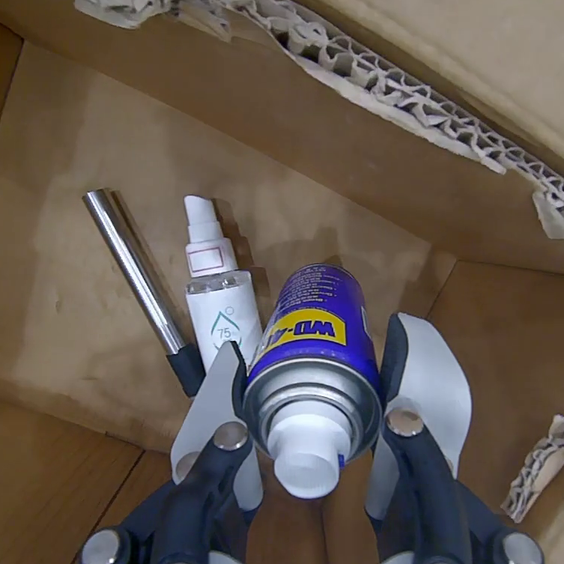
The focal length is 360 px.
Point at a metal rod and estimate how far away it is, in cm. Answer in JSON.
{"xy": [103, 205], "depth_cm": 20.4}
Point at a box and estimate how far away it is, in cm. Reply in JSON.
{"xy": [533, 142], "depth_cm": 7.6}
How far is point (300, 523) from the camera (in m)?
0.27
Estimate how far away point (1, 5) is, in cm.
13.7
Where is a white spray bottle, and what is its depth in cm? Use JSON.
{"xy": [220, 296], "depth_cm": 19.9}
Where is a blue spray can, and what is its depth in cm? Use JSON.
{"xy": [313, 409], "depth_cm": 9.6}
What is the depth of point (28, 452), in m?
0.21
